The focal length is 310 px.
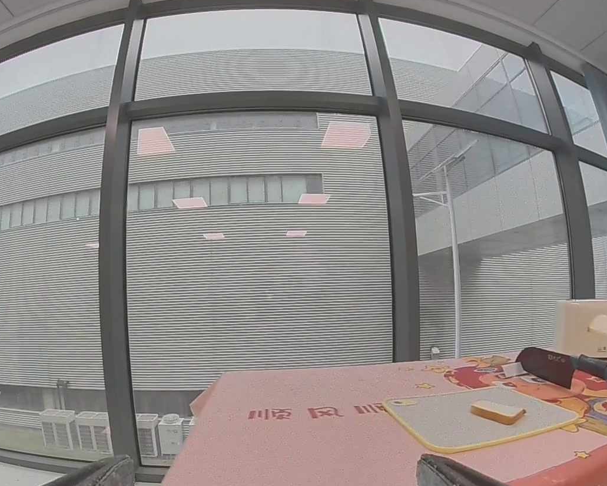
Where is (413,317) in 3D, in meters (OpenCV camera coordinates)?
(0.537, 0.343, 1.428)

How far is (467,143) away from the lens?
5.963ft

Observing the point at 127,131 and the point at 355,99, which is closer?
the point at 127,131

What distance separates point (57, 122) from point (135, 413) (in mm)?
1721

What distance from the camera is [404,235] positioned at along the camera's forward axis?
1.499 meters

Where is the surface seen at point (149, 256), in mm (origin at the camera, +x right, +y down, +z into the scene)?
(-779, 47, 1450)

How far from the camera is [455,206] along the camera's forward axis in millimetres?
1701

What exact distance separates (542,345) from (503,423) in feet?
6.086

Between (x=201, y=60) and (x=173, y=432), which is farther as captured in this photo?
(x=201, y=60)

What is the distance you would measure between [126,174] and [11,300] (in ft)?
3.296

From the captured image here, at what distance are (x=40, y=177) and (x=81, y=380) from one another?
3.941 ft

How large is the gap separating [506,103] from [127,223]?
2565 millimetres

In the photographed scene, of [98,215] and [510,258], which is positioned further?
[510,258]

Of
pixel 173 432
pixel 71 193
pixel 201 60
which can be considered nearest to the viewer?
pixel 173 432

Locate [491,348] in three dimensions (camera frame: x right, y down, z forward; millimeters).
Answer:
(1104, 553, 1574)

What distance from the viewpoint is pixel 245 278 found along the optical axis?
4.926ft

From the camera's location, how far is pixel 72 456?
115.7 centimetres

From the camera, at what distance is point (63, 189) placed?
1.429 meters

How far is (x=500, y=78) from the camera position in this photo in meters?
2.020

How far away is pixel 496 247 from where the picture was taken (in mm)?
1700

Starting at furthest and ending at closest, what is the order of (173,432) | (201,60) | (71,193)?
(201,60), (71,193), (173,432)

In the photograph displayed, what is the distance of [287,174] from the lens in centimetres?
162.9

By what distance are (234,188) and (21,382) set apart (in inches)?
65.60
